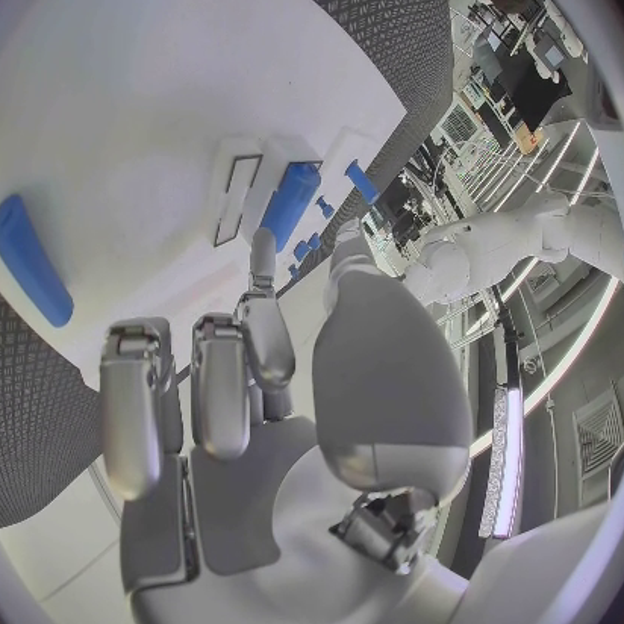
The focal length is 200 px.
Operator: Looking at this photo, what's the depth of pixel (347,141), in mm?
Robot: 169 mm
Operator: Does pixel (212,279) fall at a range of less than 80 mm from the camera? Yes or no?
Robot: No
Operator: Compare the depth of pixel (273,94) and pixel (179,114); which is closer to the camera?
Robot: Pixel (179,114)
Operator: Tell me the distance from the camera to pixel (409,194). Report lengths in mm.
Robot: 1569 mm
Operator: Give the 3D distance separating pixel (179,114) and pixel (250,100). Report lengths in mm.
Robot: 35 mm
Operator: camera to pixel (250,100) distance pls
Report lengths in mm.
Robot: 72 mm
Operator: What's the distance from my viewpoint to pixel (196,179), in mm?
Robot: 83 mm
